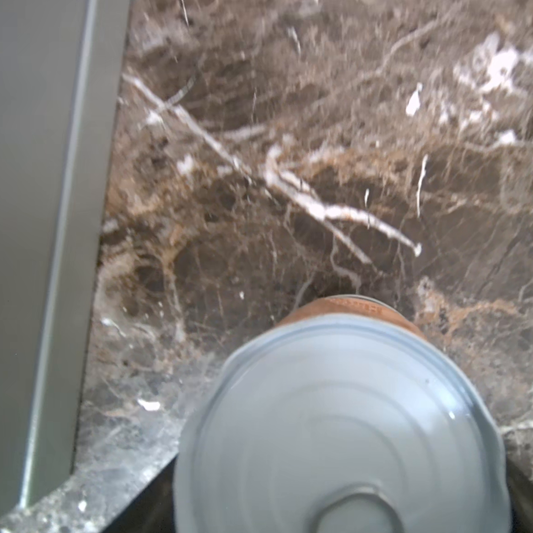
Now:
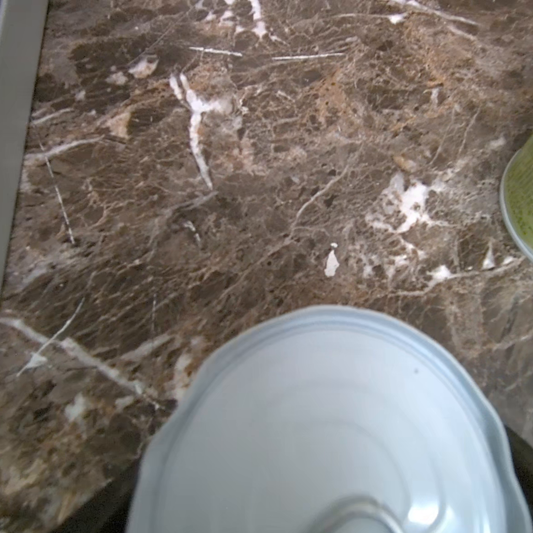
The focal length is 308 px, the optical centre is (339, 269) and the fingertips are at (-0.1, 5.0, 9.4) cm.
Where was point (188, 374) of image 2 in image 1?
[276, 163]
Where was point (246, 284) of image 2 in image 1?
[336, 101]
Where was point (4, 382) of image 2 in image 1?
[129, 131]
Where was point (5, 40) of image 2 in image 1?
out of view
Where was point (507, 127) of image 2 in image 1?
out of view
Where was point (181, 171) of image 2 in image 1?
out of view
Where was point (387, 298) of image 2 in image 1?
[454, 146]
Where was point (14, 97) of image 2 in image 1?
out of view
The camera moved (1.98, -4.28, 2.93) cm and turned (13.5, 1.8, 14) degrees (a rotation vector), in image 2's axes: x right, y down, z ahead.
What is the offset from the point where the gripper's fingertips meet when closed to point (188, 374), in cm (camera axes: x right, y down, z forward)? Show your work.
Same point in image 1: (276, 163)
Lens distortion: small, but non-square pixels can throw off triangulation
Depth ≈ 12.4 cm
Right of the camera ≈ -6.1 cm
Down from the camera ≈ 4.0 cm
Offset = (right, down, depth) − fingertips = (-6.1, 4.0, 12.4) − (-0.1, 5.0, 9.4) = (-6.0, -1.0, 3.0) cm
Between the fingers? no
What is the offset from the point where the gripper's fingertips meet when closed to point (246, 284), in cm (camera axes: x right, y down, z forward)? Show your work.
Same point in image 1: (336, 101)
Lens distortion: small, but non-square pixels can throw off triangulation
Depth ≈ 13.4 cm
Right of the camera = (x − centre x) × depth / focal length = (246 − 339) × 13.4 / 308 = -4.0 cm
Down from the camera = (y − centre y) × depth / focal length = (284 − 269) × 13.4 / 308 = 0.7 cm
Offset = (right, down, depth) − fingertips = (-4.0, 0.7, 13.4) − (-0.1, 5.0, 9.4) = (-3.9, -4.3, 4.0) cm
Between the fingers? no
